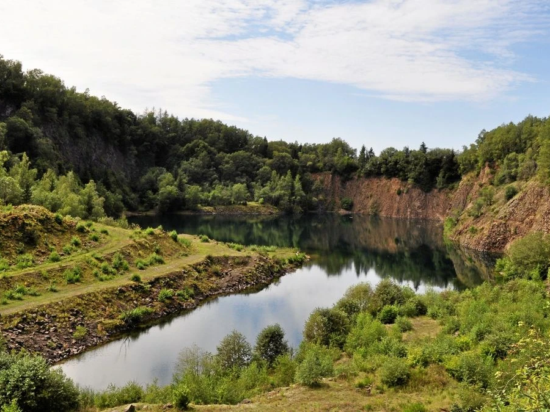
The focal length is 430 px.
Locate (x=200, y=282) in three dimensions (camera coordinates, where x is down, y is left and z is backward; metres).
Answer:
(7.86, 7.61, -44.15)

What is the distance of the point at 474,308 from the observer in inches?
1231

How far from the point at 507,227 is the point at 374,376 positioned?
54.4 m

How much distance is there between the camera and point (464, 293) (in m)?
39.2

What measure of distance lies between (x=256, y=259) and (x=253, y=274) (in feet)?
13.3

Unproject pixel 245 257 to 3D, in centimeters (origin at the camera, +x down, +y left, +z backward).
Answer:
(648, 366, -5408)

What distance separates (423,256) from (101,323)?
54.0 meters

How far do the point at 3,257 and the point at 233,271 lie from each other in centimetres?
2336

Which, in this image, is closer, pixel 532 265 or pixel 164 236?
pixel 532 265

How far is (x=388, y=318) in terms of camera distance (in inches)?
1355

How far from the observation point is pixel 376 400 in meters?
18.9

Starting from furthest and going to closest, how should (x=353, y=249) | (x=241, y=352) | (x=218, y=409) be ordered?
(x=353, y=249) → (x=241, y=352) → (x=218, y=409)

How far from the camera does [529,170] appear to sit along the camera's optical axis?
74772mm

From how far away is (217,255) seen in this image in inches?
2012

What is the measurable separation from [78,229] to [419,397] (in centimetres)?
3581

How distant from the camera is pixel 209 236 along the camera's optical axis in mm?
77703

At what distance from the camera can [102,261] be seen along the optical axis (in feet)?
129

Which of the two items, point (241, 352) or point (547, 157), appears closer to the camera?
point (241, 352)

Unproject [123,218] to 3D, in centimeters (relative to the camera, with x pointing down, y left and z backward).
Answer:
(177, 2191, -6202)

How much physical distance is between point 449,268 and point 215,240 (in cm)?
3351

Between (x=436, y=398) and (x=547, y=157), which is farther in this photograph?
(x=547, y=157)

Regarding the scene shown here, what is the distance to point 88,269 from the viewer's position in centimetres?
3716

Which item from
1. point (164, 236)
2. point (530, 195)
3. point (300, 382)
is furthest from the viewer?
point (530, 195)
